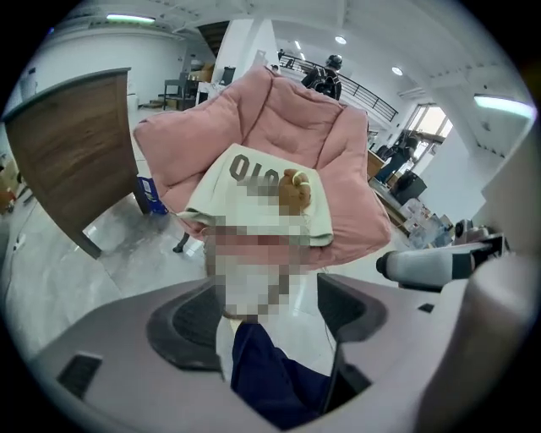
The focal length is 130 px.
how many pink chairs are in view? There's one pink chair.
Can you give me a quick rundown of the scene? It's a wide fisheye view of a bright indoor workspace with a glossy pale floor. A cushioned pink chair sits in the middle with a pale printed cloth and a small brown plush-looking item on it. There's a dark wooden panel on legs to the left and assorted clutter toward the back and right.
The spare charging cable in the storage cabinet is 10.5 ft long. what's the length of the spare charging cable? 10.5 ft
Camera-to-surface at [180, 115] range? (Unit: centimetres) 22.0 centimeters
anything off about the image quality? Strong fisheye distortion, pixelated patch mid-frame
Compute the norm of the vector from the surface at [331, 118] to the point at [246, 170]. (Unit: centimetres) 52.7 centimeters
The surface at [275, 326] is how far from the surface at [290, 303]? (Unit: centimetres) 14.0 centimeters
